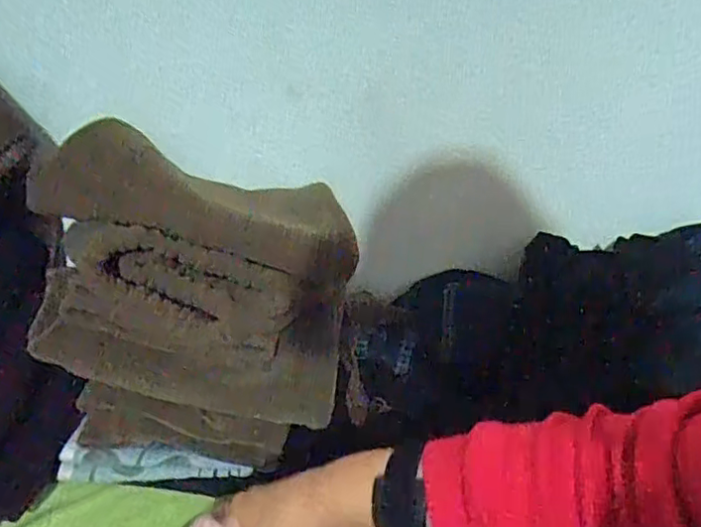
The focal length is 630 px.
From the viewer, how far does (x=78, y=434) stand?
0.60 metres

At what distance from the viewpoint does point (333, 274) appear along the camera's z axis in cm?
57.1

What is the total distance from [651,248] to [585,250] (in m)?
0.08

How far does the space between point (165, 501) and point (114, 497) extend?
51mm

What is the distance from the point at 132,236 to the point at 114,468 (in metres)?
0.24

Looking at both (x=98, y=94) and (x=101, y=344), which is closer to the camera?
(x=101, y=344)

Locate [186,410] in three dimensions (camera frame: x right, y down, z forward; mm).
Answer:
(-144, 129, 559)

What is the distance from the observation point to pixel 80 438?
59.7cm

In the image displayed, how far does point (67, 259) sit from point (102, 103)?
0.20 m

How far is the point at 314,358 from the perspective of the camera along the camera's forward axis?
0.56 m

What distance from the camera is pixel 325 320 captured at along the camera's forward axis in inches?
21.84

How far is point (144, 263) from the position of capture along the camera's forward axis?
51.5 cm

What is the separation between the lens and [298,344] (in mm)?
553

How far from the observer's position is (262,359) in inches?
21.55

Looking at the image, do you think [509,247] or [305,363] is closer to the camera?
[305,363]

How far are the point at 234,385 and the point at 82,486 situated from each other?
196 mm

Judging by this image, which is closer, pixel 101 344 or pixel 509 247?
pixel 101 344

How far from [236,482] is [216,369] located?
0.14m

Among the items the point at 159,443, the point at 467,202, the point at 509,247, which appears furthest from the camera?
the point at 509,247

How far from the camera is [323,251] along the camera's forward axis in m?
0.56

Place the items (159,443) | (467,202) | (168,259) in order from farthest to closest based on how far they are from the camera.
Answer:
(467,202), (159,443), (168,259)

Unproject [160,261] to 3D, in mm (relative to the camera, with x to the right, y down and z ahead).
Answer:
(-155, -2, 516)

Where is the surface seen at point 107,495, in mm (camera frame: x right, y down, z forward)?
(-228, 218, 600)
